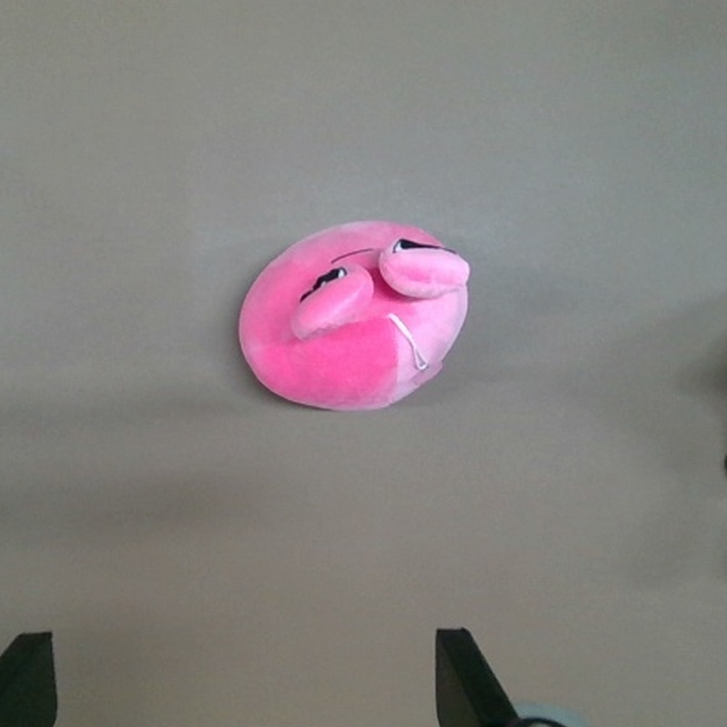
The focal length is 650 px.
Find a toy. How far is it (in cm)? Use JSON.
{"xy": [354, 317], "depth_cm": 44.8}
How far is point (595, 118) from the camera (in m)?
0.594
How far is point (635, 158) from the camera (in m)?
0.600
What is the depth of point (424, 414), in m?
0.631
